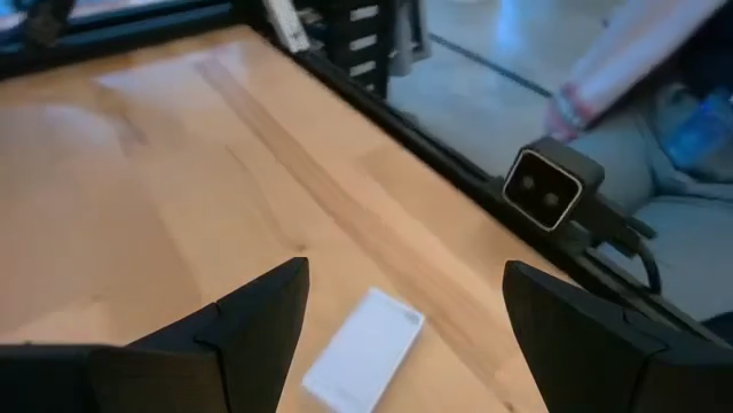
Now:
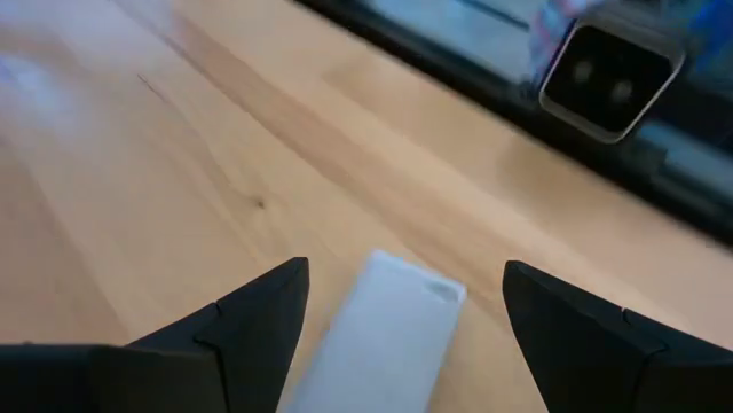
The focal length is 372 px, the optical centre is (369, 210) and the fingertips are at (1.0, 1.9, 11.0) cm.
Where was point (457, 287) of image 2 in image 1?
[420, 315]
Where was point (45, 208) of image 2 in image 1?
[166, 234]
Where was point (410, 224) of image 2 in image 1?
[399, 272]
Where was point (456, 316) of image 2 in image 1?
[415, 334]
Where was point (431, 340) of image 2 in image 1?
[396, 346]
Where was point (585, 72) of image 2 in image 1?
[529, 184]
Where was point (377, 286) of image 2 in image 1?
[369, 312]
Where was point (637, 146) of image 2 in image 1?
[568, 236]
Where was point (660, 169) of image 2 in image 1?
[582, 252]
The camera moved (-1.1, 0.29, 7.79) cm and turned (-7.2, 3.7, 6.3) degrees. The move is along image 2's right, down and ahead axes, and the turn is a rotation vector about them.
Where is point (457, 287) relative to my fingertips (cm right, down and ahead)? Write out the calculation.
In image 1: (420, 315)
Lens distortion: small
Without the rotation = (420, 315) rotated by (7.2, -3.7, -6.3) degrees = (403, 261)
Shift in x = 403 - 457 = -54 px
Pixels from centre = 403 - 369 = 34 px
Depth = (focal length · move right - pixels from centre · move ahead) / shift = (372 · (-1.1) - 34 · 7.79) / (-54) = (-409.2 - 264.86) / (-54) = -674.06 / (-54) = 12.5 cm
Right of the camera = (x - centre x) · depth / focal length = (457 - 369) · 12.5 / 372 = 3.0 cm
Down from the camera = (y - centre y) · depth / focal length = (287 - 210) · 12.5 / 372 = 2.6 cm
From the fingertips = (right, down, depth) - fingertips = (3.0, 2.6, 12.5) - (1.0, 1.9, 11.0) = (2.0, 0.7, 1.5) cm
Would closing now pinch that exact spot? maybe
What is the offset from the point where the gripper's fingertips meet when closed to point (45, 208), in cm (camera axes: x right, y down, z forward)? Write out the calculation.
In image 1: (166, 234)
Lens distortion: small
Without the rotation = (166, 234) rotated by (7.2, -3.7, -6.3) degrees = (136, 212)
Shift in x = 136 - 45 = 91 px
Pixels from centre = 136 - 369 = -233 px
Depth = (focal length · move right - pixels from centre · move ahead) / shift = (372 · (-1.1) - (-233) · 7.79) / 91 = (-409.2 - (-1815.07)) / 91 = 1405.87 / 91 = 15.4 cm
Right of the camera ≈ -13.6 cm
Down from the camera ≈ -0.1 cm
From the fingertips = (right, down, depth) - fingertips = (-13.6, -0.1, 15.4) - (1.0, 1.9, 11.0) = (-14.6, -2.0, 4.4) cm
Would closing now pinch that exact spot? no
